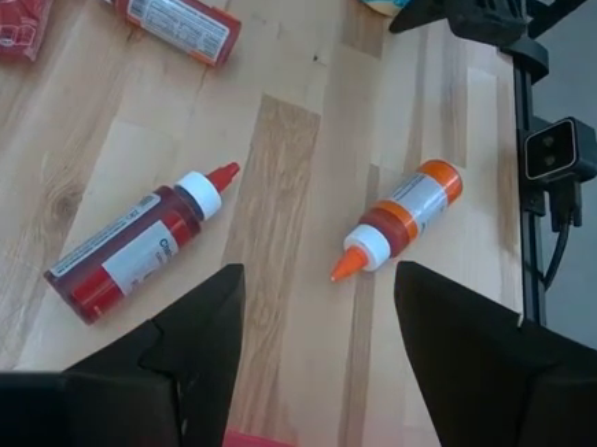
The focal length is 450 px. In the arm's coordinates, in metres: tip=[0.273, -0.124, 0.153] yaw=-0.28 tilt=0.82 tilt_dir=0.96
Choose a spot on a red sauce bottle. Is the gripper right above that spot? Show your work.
Red sauce bottle: pixel (125, 252)
Going straight down, the gripper lands at: (208, 349)
Gap right in the image: about -0.050 m
Gap up in the image: about 0.040 m
Image right, in the arm's axes = (cos(yaw), sin(yaw)) = (cos(-0.28), sin(-0.28)) = (0.961, -0.276)
Image up, in the arm's axes = (-sin(yaw), cos(yaw)) = (0.276, 0.961)
Move = gap right * image right + gap up * image up = -0.050 * (0.961, -0.276) + 0.040 * (0.276, 0.961) = (-0.037, 0.052) m
New position = tip + move = (0.273, -0.124) + (-0.037, 0.052) = (0.236, -0.072) m
Length of the move = sqrt((-0.037)^2 + 0.052^2) = 0.064 m
Lined up (within 0.02 m)? 0.064 >= 0.02, so no
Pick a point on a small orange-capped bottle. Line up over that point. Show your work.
Small orange-capped bottle: pixel (397, 218)
Going straight down, the gripper lands at: (208, 349)
Gap right in the image: about 0.110 m
Gap up in the image: about 0.081 m
Image right, in the arm's axes = (cos(yaw), sin(yaw)) = (cos(-0.28), sin(-0.28)) = (0.961, -0.276)
Image up, in the arm's axes = (-sin(yaw), cos(yaw)) = (0.276, 0.961)
Move = gap right * image right + gap up * image up = 0.110 * (0.961, -0.276) + 0.081 * (0.276, 0.961) = (0.128, 0.047) m
New position = tip + move = (0.273, -0.124) + (0.128, 0.047) = (0.401, -0.077) m
Length of the move = sqrt(0.128^2 + 0.047^2) = 0.136 m
Lined up to begin with (within 0.02 m)? 0.136 >= 0.02, so no
